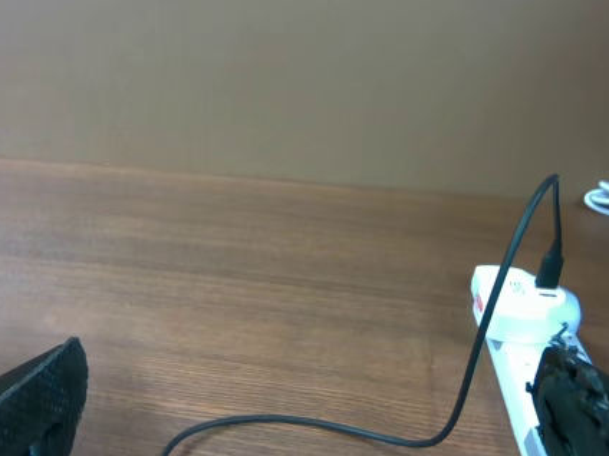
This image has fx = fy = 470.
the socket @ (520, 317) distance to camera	330 mm
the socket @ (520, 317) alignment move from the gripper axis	148 mm to the right, then 144 mm down
